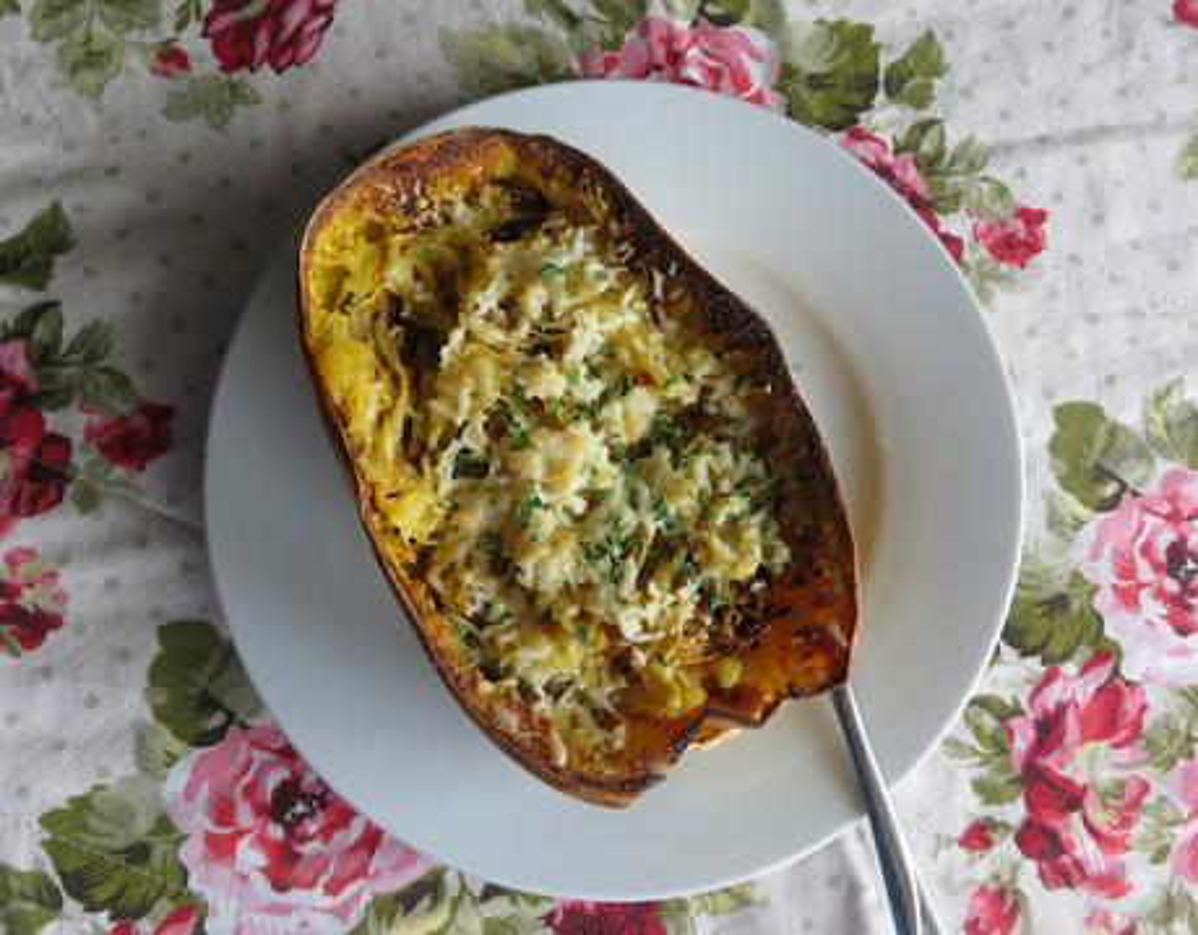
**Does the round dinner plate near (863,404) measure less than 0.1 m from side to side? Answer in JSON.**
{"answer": false}

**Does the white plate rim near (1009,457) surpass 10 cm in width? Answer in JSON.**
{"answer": true}

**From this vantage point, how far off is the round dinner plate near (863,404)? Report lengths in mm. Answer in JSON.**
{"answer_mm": 679}

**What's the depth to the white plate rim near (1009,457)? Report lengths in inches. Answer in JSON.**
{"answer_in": 26.3}

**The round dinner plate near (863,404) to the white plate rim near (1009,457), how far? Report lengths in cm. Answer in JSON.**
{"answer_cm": 5.0}

